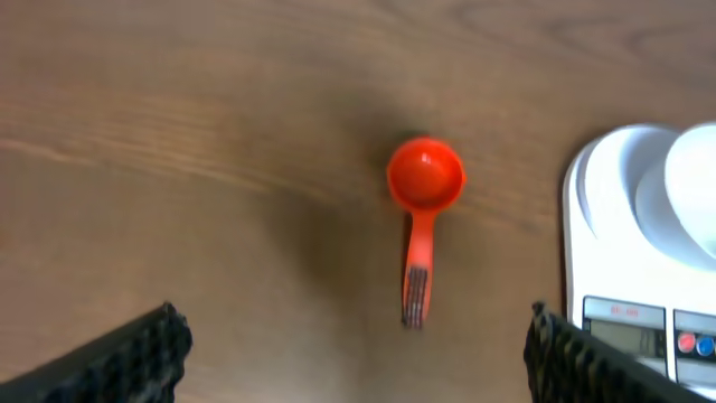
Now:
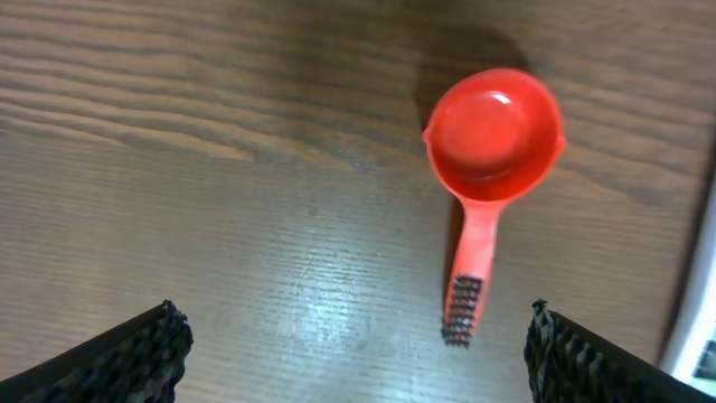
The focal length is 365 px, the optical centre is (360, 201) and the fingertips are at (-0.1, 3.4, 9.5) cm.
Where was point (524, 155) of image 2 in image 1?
[444, 188]
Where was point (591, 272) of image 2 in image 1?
[501, 274]
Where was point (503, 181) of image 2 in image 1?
[434, 201]
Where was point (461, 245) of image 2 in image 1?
[411, 243]
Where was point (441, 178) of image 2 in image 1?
[396, 196]
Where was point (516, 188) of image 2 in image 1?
[442, 204]
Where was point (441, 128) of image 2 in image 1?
[396, 167]
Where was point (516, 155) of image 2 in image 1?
[439, 188]
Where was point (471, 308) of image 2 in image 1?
[421, 294]
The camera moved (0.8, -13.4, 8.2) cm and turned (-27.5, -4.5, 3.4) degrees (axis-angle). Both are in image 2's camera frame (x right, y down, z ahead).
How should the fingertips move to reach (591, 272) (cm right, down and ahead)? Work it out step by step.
Match in image 1: (501, 274)
Lens distortion: small
Corrected for the turn = (501, 274) rotated by (27.5, 4.5, -3.4) degrees = (539, 84)
Disparity in y = 84 - 272 = -188 px
Pixels from centre = 84 - 201 = -117 px
Depth = (focal length * move down - pixels from centre * move ahead) / disparity = (365 * (-13.4) - (-117) * 8.2) / (-188) = (-4891 - (-959.4)) / (-188) = -3931.6 / (-188) = 20.9 cm
Right of the camera: about 13.4 cm
Down from the camera: about 4.1 cm
From the fingertips = (right, down, depth) - fingertips = (13.4, 4.1, 20.9) - (-0.1, 3.4, 9.5) = (13.5, 0.7, 11.4) cm
Is that point where the fingertips would close? no
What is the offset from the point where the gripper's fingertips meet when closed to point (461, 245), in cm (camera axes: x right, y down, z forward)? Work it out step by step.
Match in image 1: (411, 243)
Lens distortion: small
Corrected for the turn = (411, 243) rotated by (27.5, 4.5, -3.4) degrees = (443, 56)
Disparity in y = 56 - 245 = -189 px
Pixels from centre = 56 - 201 = -145 px
Depth = (focal length * move down - pixels from centre * move ahead) / disparity = (365 * (-13.4) - (-145) * 8.2) / (-189) = (-4891 - (-1189)) / (-189) = -3702 / (-189) = 19.6 cm
Right of the camera = (x - centre x) * depth / focal length = (461 - 360) * 19.6 / 365 = 5.4 cm
Down from the camera = (y - centre y) * depth / focal length = (245 - 201) * 19.6 / 365 = 2.4 cm
From the fingertips = (right, down, depth) - fingertips = (5.4, 2.4, 19.6) - (-0.1, 3.4, 9.5) = (5.5, -1.0, 10.1) cm
Is that point where the fingertips would close? no
